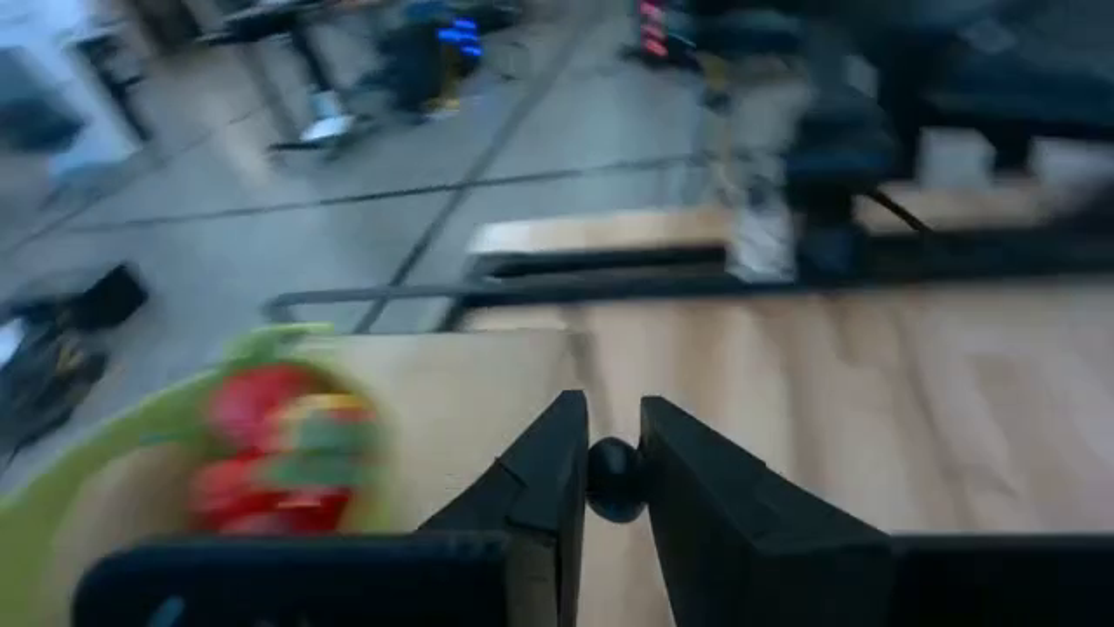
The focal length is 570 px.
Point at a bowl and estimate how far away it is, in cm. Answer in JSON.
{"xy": [105, 497], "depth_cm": 18.6}
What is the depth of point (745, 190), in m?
0.637
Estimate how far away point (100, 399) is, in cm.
223.6
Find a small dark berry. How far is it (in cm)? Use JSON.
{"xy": [611, 478], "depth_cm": 10.0}
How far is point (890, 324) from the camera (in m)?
0.464
